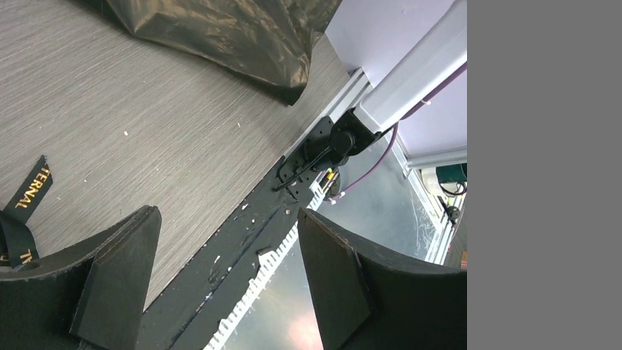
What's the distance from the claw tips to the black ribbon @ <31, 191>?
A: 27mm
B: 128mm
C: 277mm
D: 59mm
C: 277mm
